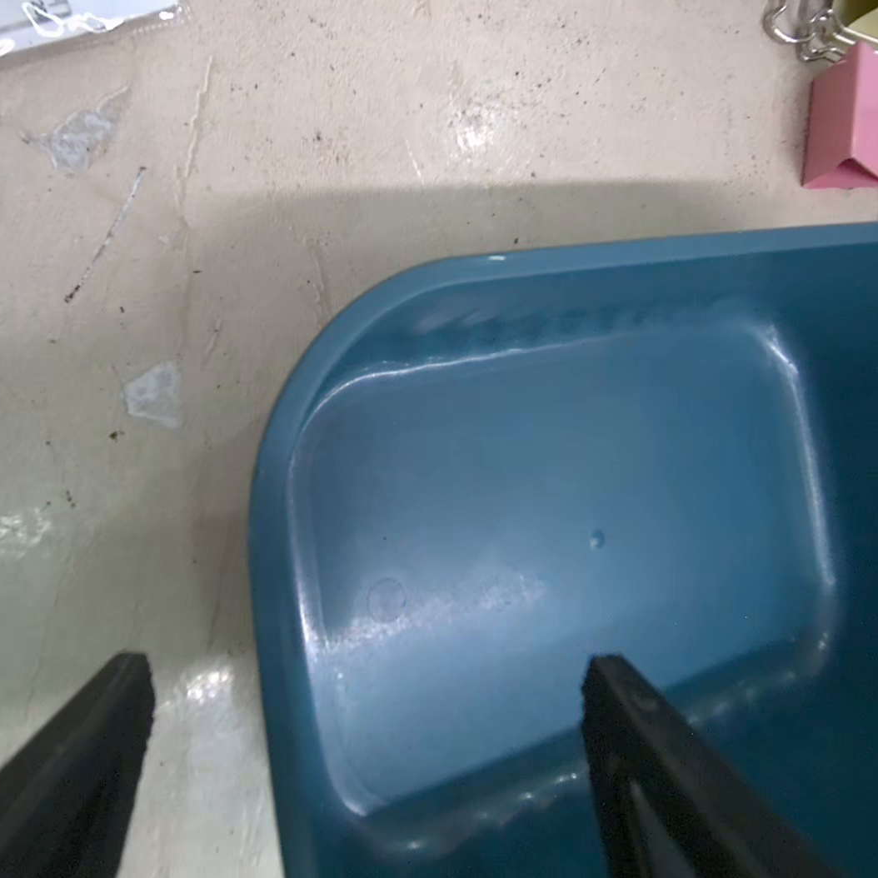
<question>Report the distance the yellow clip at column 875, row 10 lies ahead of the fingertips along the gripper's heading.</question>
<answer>Along the gripper's pointing direction, the yellow clip at column 875, row 10 lies ahead of the fingertips by 8.4 inches.</answer>
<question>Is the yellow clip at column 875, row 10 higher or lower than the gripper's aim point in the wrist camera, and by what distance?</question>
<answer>The gripper-frame vertical offset from the gripper line to the yellow clip at column 875, row 10 comes out to 4.3 inches up.</answer>
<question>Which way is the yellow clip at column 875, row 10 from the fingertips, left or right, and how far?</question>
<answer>The left/right displacement of the yellow clip at column 875, row 10 relative to the tool tip is 8.2 inches right.</answer>
